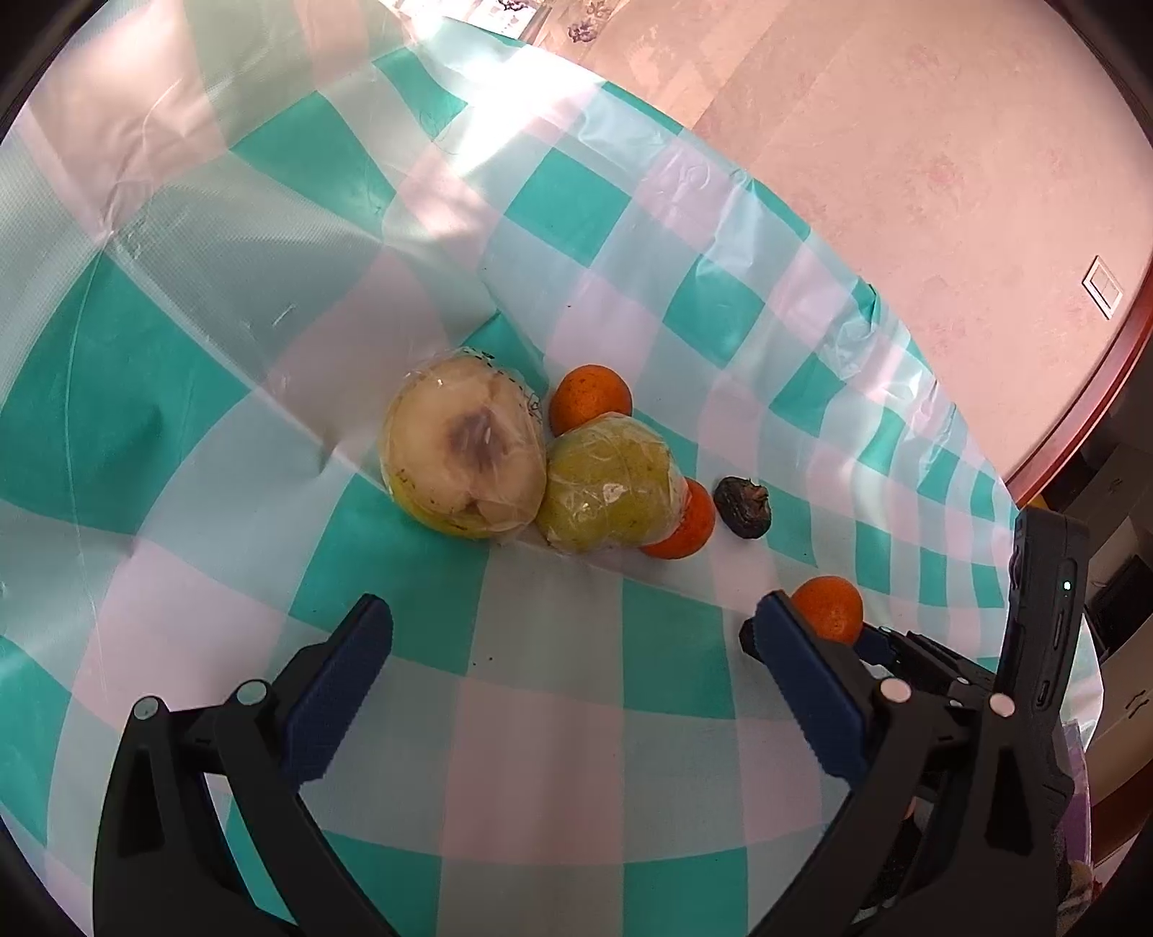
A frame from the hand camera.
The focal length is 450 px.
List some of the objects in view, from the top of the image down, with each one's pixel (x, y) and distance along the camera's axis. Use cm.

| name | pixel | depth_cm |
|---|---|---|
| plastic-wrapped green pomelo | [461, 445] | 13.5 |
| plastic-wrapped green pomelo | [612, 481] | 15.6 |

